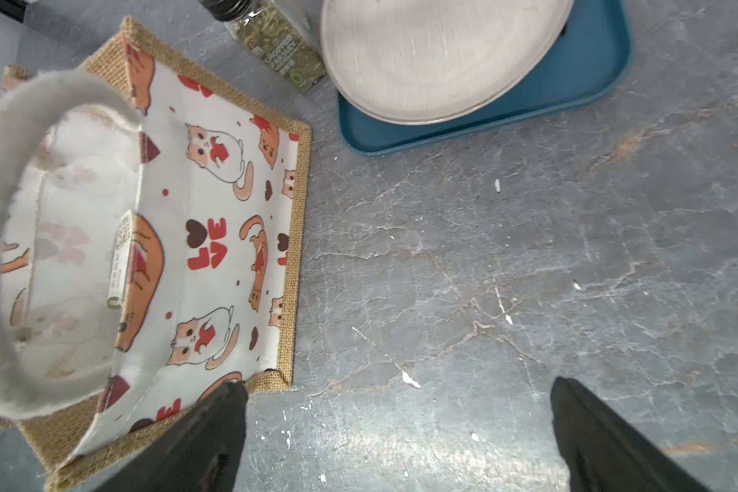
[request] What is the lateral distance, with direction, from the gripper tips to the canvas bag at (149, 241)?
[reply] Left: 4.8 in
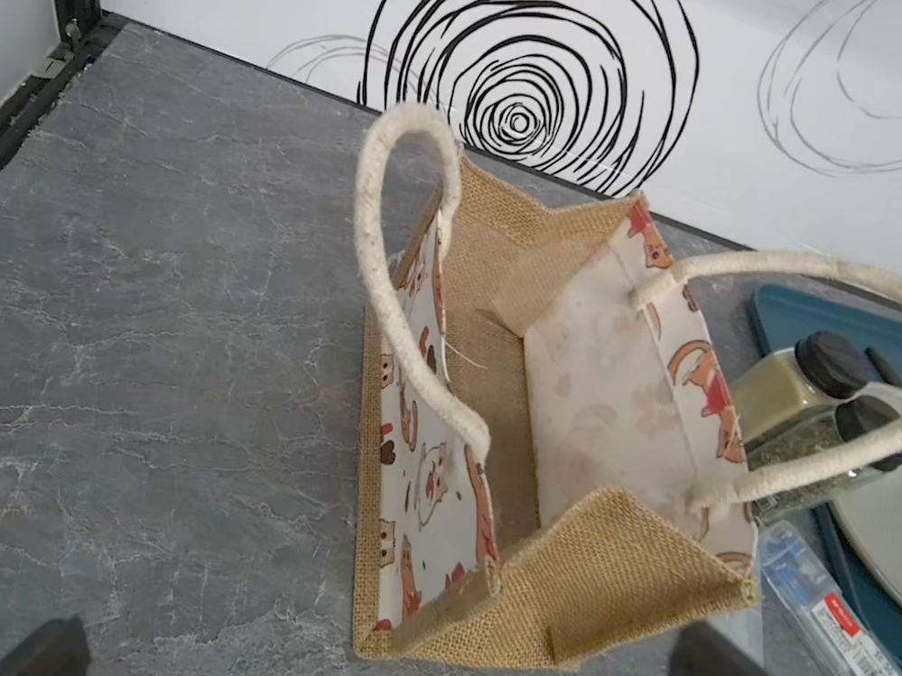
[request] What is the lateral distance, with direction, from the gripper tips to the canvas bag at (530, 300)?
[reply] Right: 4.1 in
